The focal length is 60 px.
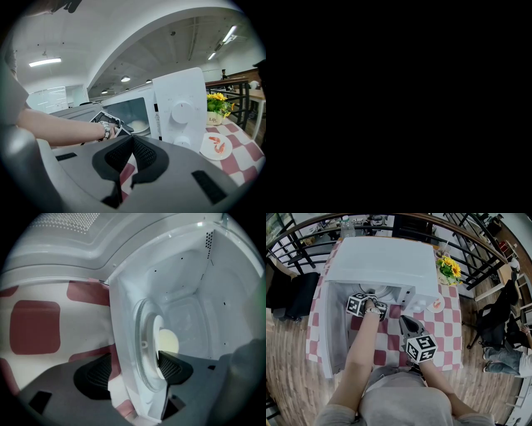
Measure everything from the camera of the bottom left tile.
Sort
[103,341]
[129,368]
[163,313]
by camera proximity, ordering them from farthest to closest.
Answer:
[163,313] → [103,341] → [129,368]

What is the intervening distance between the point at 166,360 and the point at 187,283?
24.3cm

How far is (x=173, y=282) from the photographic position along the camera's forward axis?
0.511ft

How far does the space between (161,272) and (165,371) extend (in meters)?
0.182

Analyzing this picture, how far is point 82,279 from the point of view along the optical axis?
0.076 m

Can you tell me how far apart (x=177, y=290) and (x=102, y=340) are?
285mm

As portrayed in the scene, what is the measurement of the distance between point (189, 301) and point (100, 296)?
1.060ft

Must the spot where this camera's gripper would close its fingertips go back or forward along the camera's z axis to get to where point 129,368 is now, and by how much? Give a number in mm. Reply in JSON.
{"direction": "back", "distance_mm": 35}

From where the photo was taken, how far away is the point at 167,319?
0.907 ft

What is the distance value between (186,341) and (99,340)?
0.324m

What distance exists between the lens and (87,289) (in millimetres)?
93

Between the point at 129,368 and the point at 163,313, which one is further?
the point at 163,313

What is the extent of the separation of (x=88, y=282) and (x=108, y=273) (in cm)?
4.3

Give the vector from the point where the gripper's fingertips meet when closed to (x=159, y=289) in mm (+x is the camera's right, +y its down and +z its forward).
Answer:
(76, -155, 76)

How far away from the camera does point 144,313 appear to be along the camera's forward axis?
4.82 inches

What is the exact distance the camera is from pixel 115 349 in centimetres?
10.9

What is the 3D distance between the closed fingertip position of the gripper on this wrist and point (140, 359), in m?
0.031

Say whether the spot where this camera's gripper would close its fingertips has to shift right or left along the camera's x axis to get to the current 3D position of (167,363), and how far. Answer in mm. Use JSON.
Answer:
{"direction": "right", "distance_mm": 31}

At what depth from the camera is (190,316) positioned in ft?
0.706

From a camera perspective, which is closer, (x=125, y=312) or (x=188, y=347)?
(x=125, y=312)

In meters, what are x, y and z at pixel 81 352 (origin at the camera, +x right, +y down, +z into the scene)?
(-0.072, 0.044, 0.067)

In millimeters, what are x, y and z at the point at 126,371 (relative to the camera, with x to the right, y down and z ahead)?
(-11, 75, 78)

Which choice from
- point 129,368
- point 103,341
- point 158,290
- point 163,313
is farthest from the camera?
point 163,313

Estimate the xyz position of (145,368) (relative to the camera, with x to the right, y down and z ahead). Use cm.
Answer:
(1.9, 7.4, 8.3)

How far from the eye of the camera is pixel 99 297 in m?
0.110

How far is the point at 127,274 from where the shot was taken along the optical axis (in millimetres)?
95

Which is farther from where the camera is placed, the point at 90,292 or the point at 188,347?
the point at 188,347
